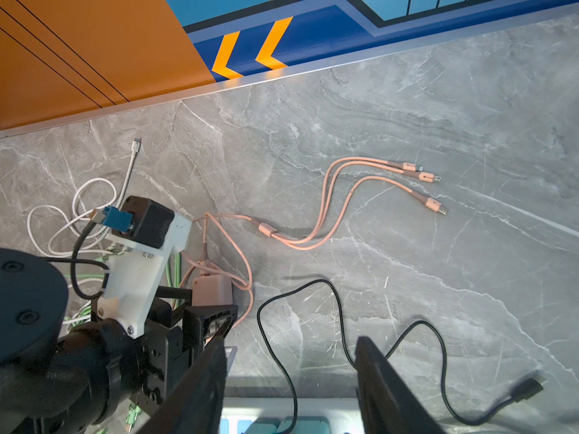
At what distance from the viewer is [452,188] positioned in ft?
0.878

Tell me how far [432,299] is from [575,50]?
1.057 ft

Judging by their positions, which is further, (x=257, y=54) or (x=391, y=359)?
(x=257, y=54)

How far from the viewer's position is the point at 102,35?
0.376 m

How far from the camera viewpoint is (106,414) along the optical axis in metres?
0.158

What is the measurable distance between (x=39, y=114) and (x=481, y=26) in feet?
2.776

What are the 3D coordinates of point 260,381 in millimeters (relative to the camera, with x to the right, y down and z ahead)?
(-31, 162, 262)

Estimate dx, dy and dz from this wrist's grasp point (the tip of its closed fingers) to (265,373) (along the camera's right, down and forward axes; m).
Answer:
(-0.027, 0.107, 0.167)

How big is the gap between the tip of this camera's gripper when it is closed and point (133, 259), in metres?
0.159

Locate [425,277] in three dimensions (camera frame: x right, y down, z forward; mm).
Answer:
(139, 58, 250)

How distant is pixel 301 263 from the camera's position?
0.941 feet

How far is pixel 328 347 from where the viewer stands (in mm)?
254

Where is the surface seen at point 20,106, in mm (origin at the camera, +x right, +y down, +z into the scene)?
(-578, -221, 521)

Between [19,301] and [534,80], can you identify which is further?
[534,80]

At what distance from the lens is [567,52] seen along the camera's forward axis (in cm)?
27.9

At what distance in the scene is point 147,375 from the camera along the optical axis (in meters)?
0.181

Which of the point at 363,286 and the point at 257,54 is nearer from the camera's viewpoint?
the point at 363,286

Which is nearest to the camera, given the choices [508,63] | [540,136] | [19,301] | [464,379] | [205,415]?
[205,415]

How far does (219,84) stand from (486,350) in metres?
0.498

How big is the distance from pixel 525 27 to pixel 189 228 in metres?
0.460

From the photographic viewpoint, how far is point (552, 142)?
0.256 m

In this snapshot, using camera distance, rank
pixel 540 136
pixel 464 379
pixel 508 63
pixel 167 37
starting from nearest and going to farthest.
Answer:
1. pixel 464 379
2. pixel 540 136
3. pixel 508 63
4. pixel 167 37

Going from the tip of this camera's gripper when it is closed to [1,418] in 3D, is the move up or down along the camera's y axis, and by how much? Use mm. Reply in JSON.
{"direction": "down", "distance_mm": 21}

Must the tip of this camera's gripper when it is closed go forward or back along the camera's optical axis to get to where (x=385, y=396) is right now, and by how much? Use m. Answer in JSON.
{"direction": "back", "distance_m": 0.027}

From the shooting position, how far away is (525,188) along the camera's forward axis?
0.818ft

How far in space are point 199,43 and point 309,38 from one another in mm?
175

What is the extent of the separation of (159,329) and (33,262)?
0.086 m
